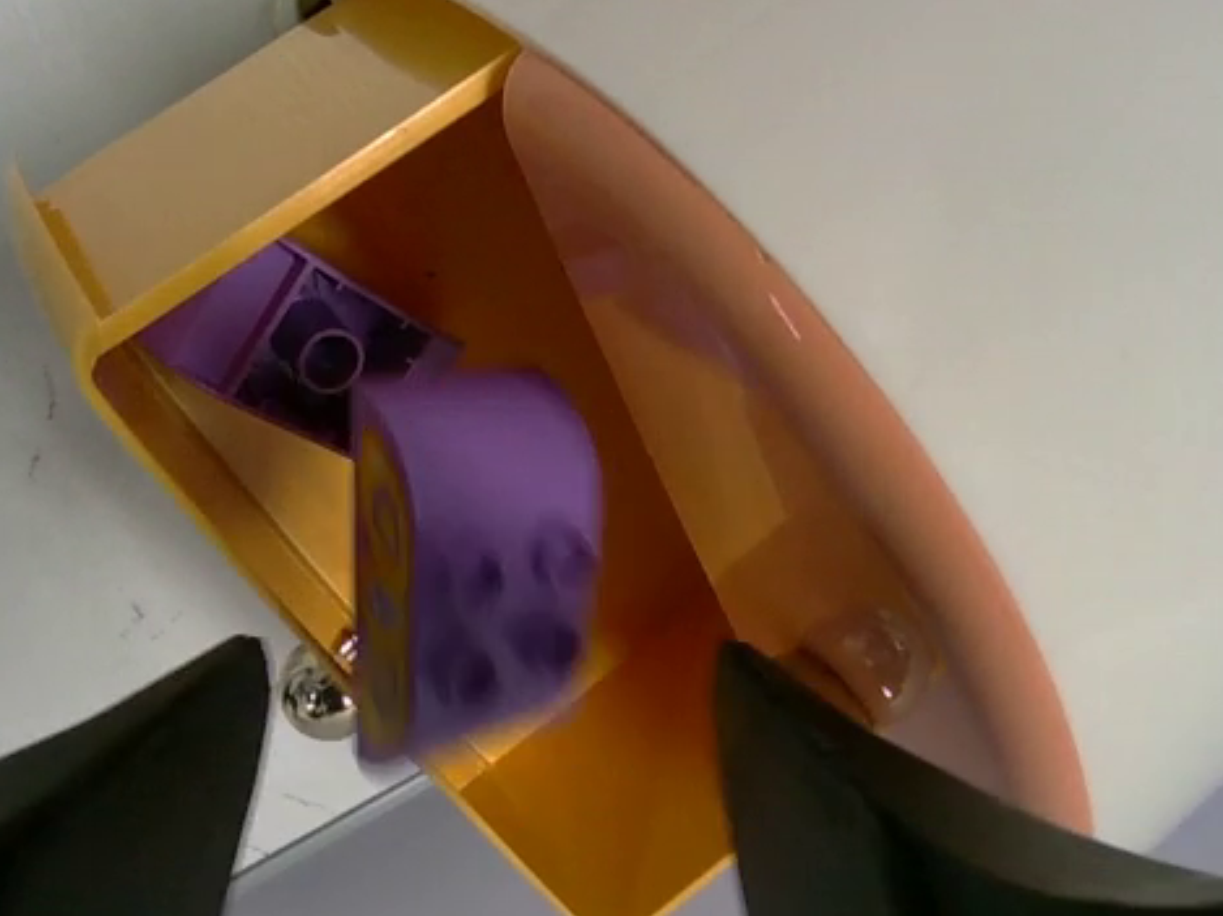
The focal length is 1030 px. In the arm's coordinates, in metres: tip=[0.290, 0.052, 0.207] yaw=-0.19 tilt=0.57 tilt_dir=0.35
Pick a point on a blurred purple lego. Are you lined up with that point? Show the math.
Blurred purple lego: pixel (478, 554)
Where the gripper would land: (487, 643)
Offset right in the picture ≈ -0.004 m
Offset up in the picture ≈ 0.022 m
Picture right, in the arm's axes = (cos(yaw), sin(yaw)) = (cos(-0.19), sin(-0.19)) = (0.982, -0.189)
Picture up, in the arm's axes = (-sin(yaw), cos(yaw)) = (0.189, 0.982)
Move = offset right × picture right + offset up × picture up = -0.004 × (0.982, -0.189) + 0.022 × (0.189, 0.982) = (0.000, 0.022) m
Target = tip + move = (0.290, 0.052) + (0.000, 0.022) = (0.290, 0.074) m
Distance to move = √(0.000² + 0.022²) = 0.022 m
Lined up (within 0.02 m)? 0.022 ≥ 0.02, so no
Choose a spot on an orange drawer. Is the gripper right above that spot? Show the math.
Orange drawer: pixel (217, 176)
Where the gripper would land: (487, 643)
Offset right in the picture ≈ -0.018 m
Offset up in the picture ≈ 0.058 m
Picture right, in the arm's axes = (cos(yaw), sin(yaw)) = (cos(-0.19), sin(-0.19)) = (0.982, -0.189)
Picture up, in the arm's axes = (-sin(yaw), cos(yaw)) = (0.189, 0.982)
Move = offset right × picture right + offset up × picture up = -0.018 × (0.982, -0.189) + 0.058 × (0.189, 0.982) = (-0.007, 0.060) m
Target = tip + move = (0.290, 0.052) + (-0.007, 0.060) = (0.283, 0.112) m
Distance to move = √((-0.007)² + 0.060²) = 0.060 m
Lined up (within 0.02 m)? 0.060 ≥ 0.02, so no
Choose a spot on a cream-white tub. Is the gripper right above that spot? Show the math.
Cream-white tub: pixel (947, 152)
Where the gripper would land: (487, 643)
Offset right in the picture ≈ 0.053 m
Offset up in the picture ≈ 0.067 m
Picture right, in the arm's axes = (cos(yaw), sin(yaw)) = (cos(-0.19), sin(-0.19)) = (0.982, -0.189)
Picture up, in the arm's axes = (-sin(yaw), cos(yaw)) = (0.189, 0.982)
Move = offset right × picture right + offset up × picture up = 0.053 × (0.982, -0.189) + 0.067 × (0.189, 0.982) = (0.065, 0.056) m
Target = tip + move = (0.290, 0.052) + (0.065, 0.056) = (0.355, 0.108) m
Distance to move = √(0.065² + 0.056²) = 0.086 m
Lined up (within 0.02 m)? 0.086 ≥ 0.02, so no
